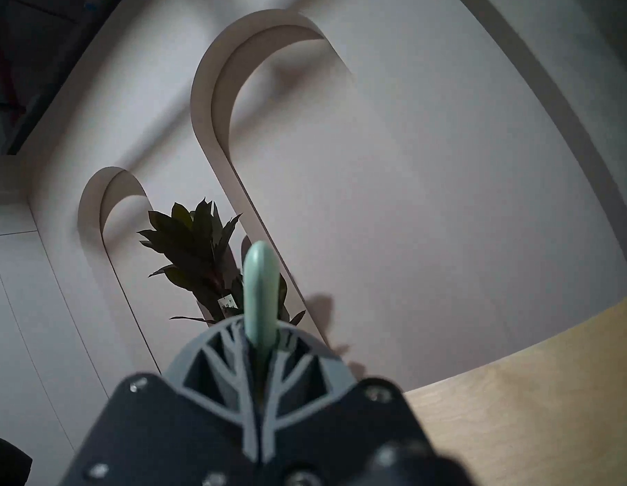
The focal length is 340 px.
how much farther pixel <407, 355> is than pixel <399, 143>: 27 cm
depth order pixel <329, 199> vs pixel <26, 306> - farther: pixel <26, 306>
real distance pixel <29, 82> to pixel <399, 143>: 311 cm
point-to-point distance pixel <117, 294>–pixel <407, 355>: 195 cm
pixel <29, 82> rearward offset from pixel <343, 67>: 77 cm
